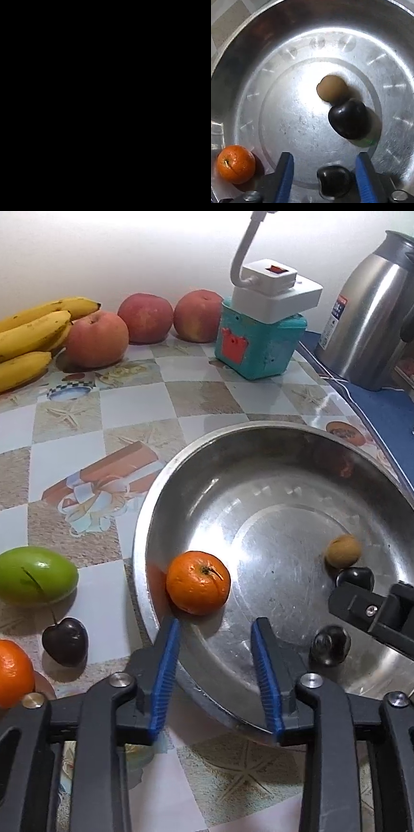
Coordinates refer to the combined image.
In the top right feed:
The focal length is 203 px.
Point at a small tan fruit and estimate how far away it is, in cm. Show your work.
Pixel: (331, 88)
Endpoints: (320, 98), (345, 82)
Size in the image = sqrt((345 - 320)**2 + (98 - 82)**2) = 30 px
Physical size ~ 2.3 cm
Depth = focal length * physical size / size in the image = 203 * 2.3 / 30 = 15.6 cm
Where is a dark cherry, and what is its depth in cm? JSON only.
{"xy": [334, 182], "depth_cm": 13.2}
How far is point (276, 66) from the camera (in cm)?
19.2
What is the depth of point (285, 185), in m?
0.094
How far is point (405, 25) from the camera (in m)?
0.130
